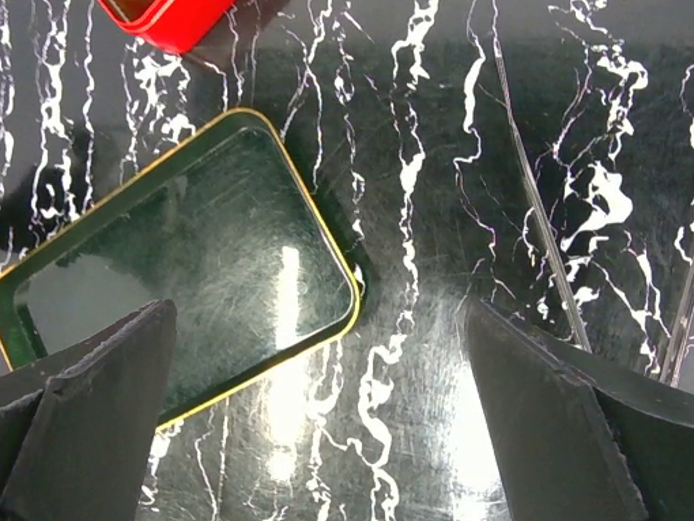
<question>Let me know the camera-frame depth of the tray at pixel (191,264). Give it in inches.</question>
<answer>16.5 inches.</answer>
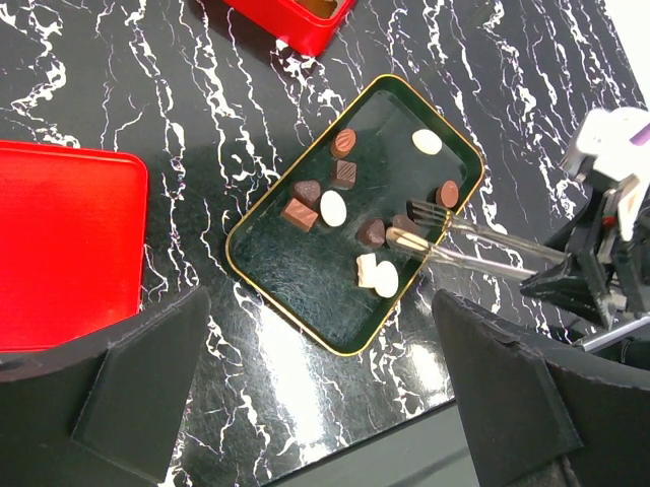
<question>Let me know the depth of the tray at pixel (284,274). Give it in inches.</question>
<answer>16.4 inches.</answer>
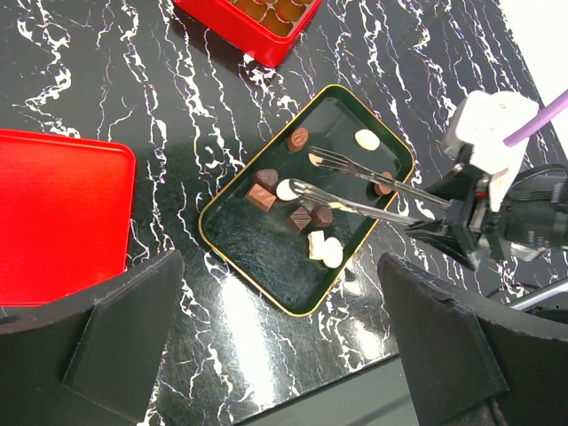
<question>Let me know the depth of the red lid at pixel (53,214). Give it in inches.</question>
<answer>14.8 inches.</answer>
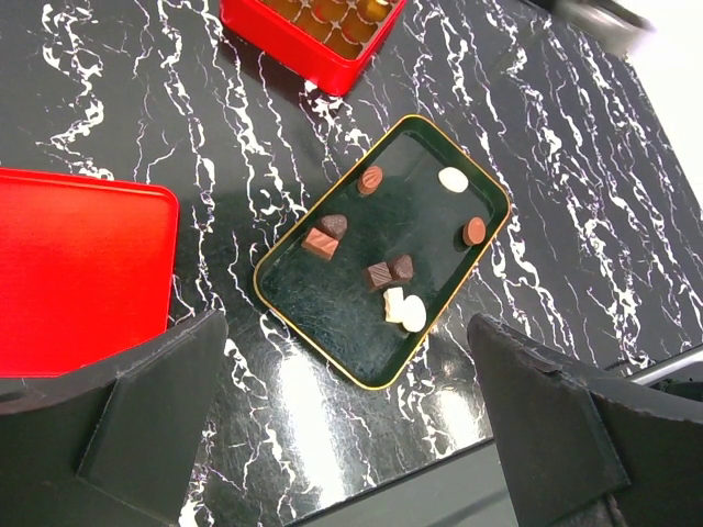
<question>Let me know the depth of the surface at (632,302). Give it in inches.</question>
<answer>23.6 inches.</answer>
